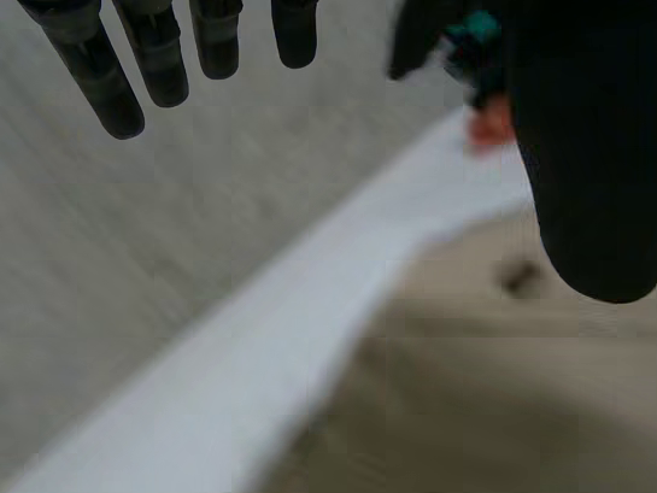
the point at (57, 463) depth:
52.6 cm
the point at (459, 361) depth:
28.3 cm
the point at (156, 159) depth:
64.8 cm
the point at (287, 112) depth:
75.3 cm
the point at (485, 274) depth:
35.0 cm
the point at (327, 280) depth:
52.3 cm
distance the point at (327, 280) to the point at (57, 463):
37.5 cm
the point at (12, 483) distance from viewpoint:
54.8 cm
